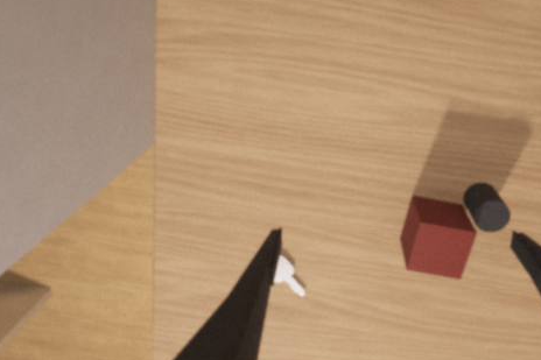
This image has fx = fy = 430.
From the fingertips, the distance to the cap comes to 19.7 cm.
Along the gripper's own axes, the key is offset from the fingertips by 6.2 cm left, 15.7 cm down and 19.2 cm forward.
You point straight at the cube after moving 5.4 cm right and 9.3 cm down.
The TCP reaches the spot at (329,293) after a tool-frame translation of 2.5 cm left, 17.9 cm down and 19.5 cm forward.
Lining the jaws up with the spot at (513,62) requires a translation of 10.9 cm right and 2.9 cm up.
